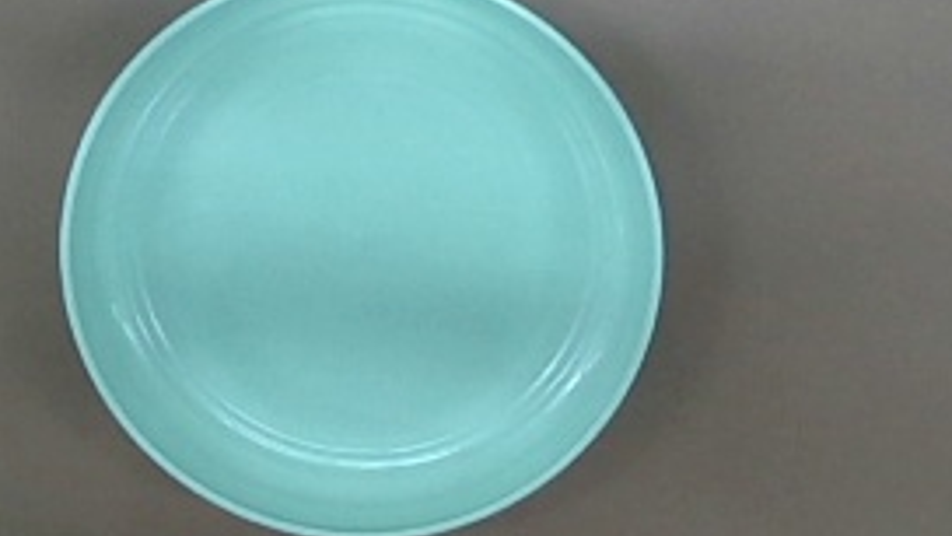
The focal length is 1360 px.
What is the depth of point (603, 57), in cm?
46.1
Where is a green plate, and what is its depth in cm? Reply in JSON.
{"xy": [365, 243], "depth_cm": 46.8}
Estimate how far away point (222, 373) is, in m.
0.47
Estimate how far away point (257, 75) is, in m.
0.46
